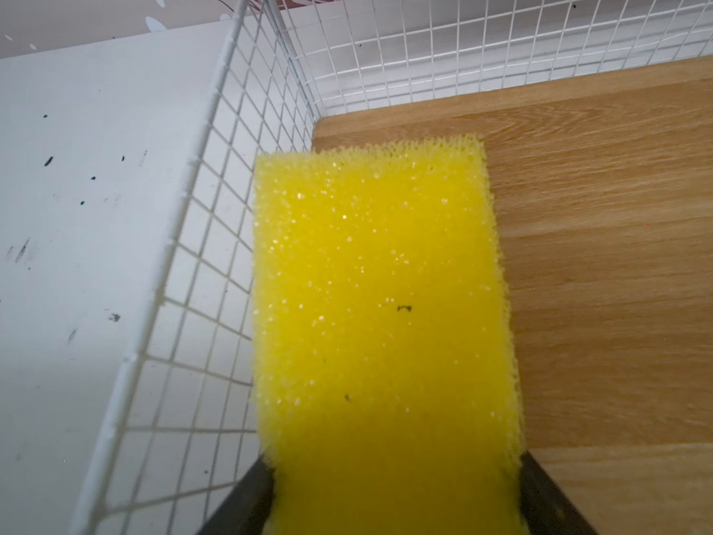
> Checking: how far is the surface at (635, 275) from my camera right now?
Depth: 11.5 cm.
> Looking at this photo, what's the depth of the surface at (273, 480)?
Its depth is about 8.1 cm.
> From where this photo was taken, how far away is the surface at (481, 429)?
Looks like 7.6 cm.
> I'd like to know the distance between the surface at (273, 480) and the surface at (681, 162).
About 19.5 cm, straight-line.
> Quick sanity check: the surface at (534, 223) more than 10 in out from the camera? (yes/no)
no
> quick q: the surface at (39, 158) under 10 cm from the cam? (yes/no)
no
